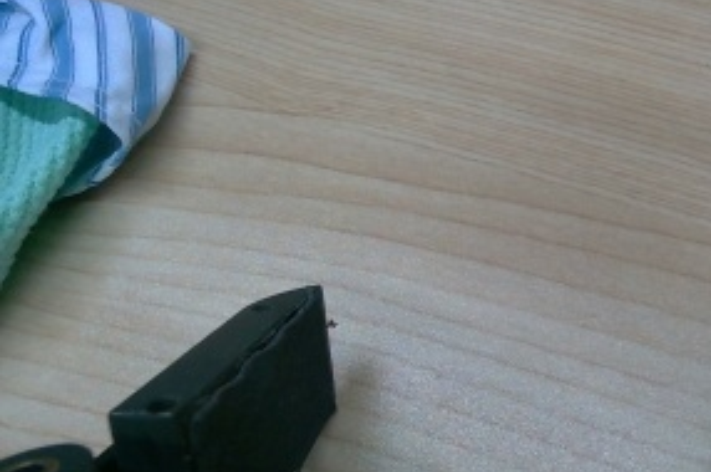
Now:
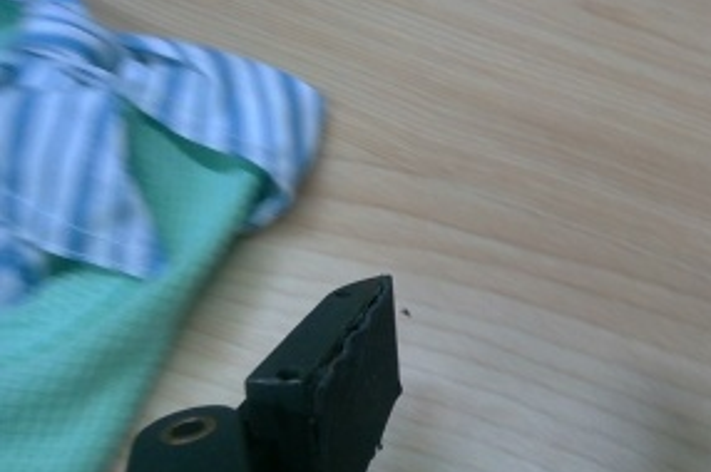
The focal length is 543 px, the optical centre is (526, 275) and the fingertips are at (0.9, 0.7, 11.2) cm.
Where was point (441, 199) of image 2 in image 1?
[319, 141]
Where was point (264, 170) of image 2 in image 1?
[95, 114]
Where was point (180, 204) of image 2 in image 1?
out of view
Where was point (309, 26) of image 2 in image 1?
out of view
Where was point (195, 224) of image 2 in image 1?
[9, 185]
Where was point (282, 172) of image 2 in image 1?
[118, 116]
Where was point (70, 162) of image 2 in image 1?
out of view
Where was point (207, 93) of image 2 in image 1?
[31, 34]
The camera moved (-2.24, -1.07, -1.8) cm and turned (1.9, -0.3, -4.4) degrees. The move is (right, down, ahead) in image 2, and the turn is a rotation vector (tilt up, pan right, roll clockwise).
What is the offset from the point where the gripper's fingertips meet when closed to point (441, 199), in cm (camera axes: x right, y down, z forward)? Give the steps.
Match in image 1: (319, 141)
Lens distortion: small
Corrected for the turn = (319, 141) rotated by (-1.9, 0.3, 4.4) degrees = (334, 145)
Shift in x = 334 − 441 = -107 px
Pixels from centre = 334 − 526 = -192 px
Depth = (focal length × move right − pixels from centre × move ahead) ÷ shift = (543 × (-2.24) − (-192) × (-1.8)) ÷ (-107) = (-1216.32 − 345.6) ÷ (-107) = -1561.92 ÷ (-107) = 14.6 cm
Right of the camera = (x − centre x) × depth ÷ focal length = (441 − 526) × 14.6 ÷ 543 = -2.3 cm
Down from the camera = (y − centre y) × depth ÷ focal length = (199 − 275) × 14.6 ÷ 543 = -2.0 cm
From the fingertips = (right, down, depth) − fingertips = (-2.3, -2.0, 14.6) − (0.9, 0.7, 11.2) = (-3.2, -2.7, 3.4) cm
Is that point where the fingertips would close? no
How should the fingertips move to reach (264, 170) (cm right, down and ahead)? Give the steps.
Match in image 1: (95, 114)
Lens distortion: small
Corrected for the turn = (95, 114) rotated by (-1.9, 0.3, 4.4) degrees = (117, 102)
Shift in x = 117 − 264 = -147 px
Pixels from centre = 117 − 526 = -409 px
Depth = (focal length × move right − pixels from centre × move ahead) ÷ shift = (543 × (-2.24) − (-409) × (-1.8)) ÷ (-147) = (-1216.32 − 736.2) ÷ (-147) = -1952.52 ÷ (-147) = 13.3 cm
Right of the camera = (x − centre x) × depth ÷ focal length = (264 − 526) × 13.3 ÷ 543 = -6.4 cm
Down from the camera = (y − centre y) × depth ÷ focal length = (170 − 275) × 13.3 ÷ 543 = -2.6 cm
From the fingertips = (right, down, depth) − fingertips = (-6.4, -2.6, 13.3) − (0.9, 0.7, 11.2) = (-7.3, -3.3, 2.1) cm
Is that point where the fingertips would close? no
